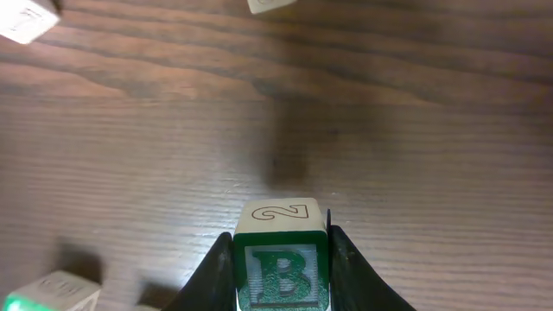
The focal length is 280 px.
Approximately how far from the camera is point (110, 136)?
171 mm

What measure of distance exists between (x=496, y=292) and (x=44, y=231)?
26.7 centimetres

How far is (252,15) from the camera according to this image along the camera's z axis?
16.8 centimetres

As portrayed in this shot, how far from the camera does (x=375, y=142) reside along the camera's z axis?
0.16m

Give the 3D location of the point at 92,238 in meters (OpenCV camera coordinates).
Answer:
(-0.111, 0.052, 0.170)

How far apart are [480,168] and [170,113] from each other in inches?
7.17

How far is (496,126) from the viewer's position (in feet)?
0.51

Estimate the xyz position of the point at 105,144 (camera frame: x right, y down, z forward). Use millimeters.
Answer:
(-103, -6, 171)

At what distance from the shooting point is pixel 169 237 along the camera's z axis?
16.6cm

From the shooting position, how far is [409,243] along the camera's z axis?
15.7 centimetres

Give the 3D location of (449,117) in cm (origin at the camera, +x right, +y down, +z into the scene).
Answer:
(10.0, -2.1, 15.8)

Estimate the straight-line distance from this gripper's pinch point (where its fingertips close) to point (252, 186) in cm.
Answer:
7.2

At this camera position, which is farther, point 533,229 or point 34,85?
point 34,85

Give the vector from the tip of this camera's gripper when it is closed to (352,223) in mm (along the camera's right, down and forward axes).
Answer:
(45, 5, 65)

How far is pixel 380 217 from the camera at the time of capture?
159 mm

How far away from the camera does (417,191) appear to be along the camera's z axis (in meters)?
0.16

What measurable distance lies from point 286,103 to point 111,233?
0.433 ft

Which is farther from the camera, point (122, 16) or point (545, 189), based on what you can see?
point (122, 16)

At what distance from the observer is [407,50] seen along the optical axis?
16.1cm

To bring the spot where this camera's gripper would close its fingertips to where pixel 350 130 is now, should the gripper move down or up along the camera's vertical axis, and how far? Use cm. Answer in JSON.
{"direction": "up", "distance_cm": 4.8}

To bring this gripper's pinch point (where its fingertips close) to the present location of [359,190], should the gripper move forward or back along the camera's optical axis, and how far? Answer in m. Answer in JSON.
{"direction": "forward", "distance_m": 0.065}

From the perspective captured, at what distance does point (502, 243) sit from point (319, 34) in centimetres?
15.7

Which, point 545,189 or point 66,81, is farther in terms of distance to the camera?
point 66,81

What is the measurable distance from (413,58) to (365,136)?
0.05m

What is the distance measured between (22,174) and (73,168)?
0.111 ft
